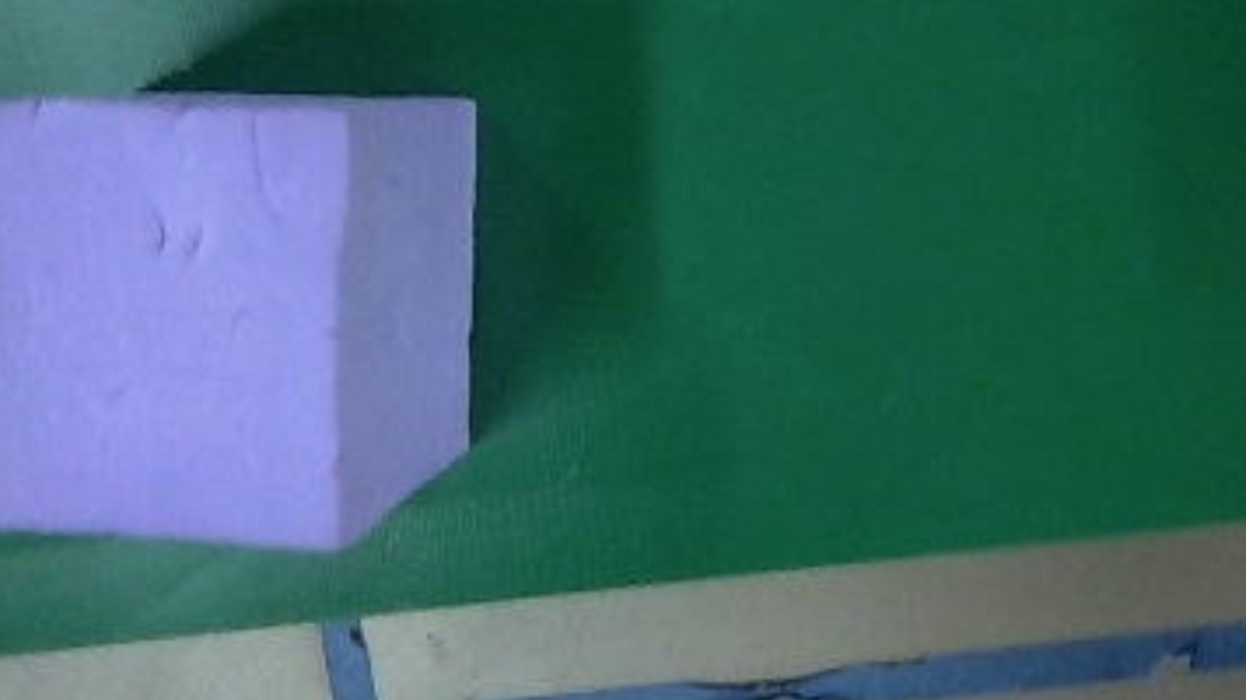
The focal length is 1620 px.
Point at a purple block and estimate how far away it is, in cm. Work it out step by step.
Pixel: (197, 295)
Edges: (194, 96), (194, 537)
Span in pixels = 537 − 96 = 441 px
Real span ≈ 6.2 cm
Distance = focal length × real span / span in pixels = 1620 × 6.2 / 441 = 22.8 cm
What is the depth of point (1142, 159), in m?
0.261
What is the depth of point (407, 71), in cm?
26.9
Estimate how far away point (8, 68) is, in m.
0.274
